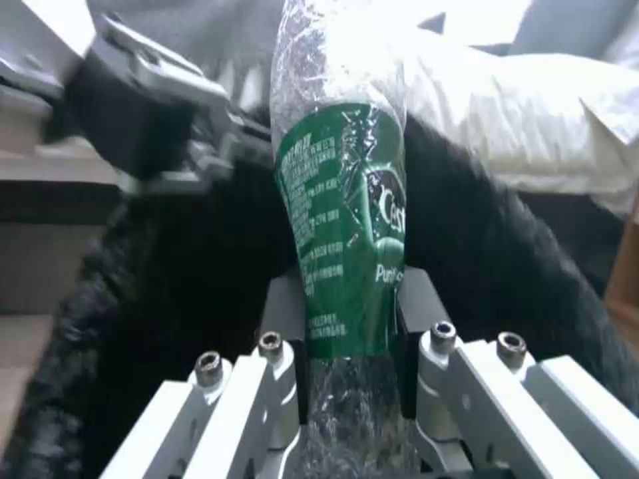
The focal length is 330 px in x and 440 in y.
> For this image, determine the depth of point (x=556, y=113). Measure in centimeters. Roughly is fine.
Looks like 85 cm.
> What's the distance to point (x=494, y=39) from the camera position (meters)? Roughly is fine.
About 1.61 m.
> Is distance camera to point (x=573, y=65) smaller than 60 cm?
no
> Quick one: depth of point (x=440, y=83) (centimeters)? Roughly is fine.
I'd say 71 cm.
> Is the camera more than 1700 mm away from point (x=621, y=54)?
no
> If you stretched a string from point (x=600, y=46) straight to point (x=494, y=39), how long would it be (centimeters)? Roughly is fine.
Close to 56 cm.
